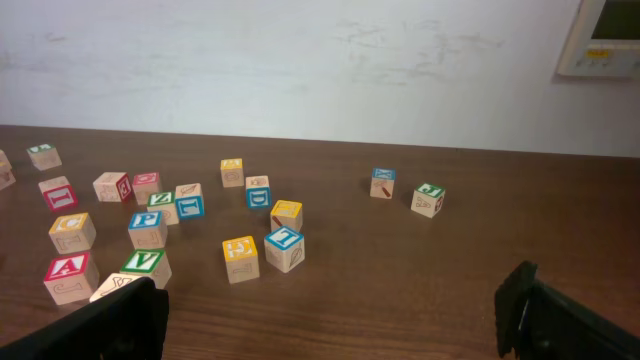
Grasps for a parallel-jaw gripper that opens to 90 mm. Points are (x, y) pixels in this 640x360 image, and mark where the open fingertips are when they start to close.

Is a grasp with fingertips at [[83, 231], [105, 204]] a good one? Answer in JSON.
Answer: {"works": false, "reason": "finger_hits_object"}

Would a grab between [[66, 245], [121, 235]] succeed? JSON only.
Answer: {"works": false, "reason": "finger_hits_object"}

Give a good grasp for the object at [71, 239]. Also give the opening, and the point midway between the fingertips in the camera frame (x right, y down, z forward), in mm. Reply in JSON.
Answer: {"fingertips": [[48, 242], [103, 234]], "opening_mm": 54, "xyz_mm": [-271, 67, 363]}

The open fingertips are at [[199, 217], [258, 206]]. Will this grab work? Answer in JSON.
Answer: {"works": false, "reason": "slips"}

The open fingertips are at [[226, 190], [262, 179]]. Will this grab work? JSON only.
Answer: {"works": false, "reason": "misses"}

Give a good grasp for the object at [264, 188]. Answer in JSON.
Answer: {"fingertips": [[240, 198], [278, 195]]}

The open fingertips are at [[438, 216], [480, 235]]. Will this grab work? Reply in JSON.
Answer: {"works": false, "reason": "misses"}

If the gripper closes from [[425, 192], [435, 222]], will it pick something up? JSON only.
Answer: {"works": true}

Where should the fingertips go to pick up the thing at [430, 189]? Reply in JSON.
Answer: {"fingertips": [[408, 198], [446, 213]]}

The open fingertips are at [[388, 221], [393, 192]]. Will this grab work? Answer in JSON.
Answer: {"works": false, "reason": "finger_hits_object"}

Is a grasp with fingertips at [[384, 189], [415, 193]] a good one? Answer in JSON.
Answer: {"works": false, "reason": "finger_hits_object"}

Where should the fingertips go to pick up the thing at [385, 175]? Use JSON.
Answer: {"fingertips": [[363, 186], [399, 190]]}

